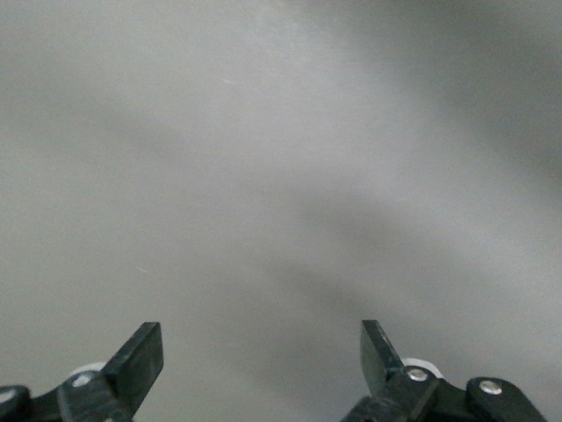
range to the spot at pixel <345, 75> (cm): 35.5
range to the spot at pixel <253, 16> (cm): 35.2
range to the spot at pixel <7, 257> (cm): 47.0
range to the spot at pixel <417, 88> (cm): 35.0
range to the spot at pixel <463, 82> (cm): 34.2
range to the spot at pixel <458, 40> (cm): 33.3
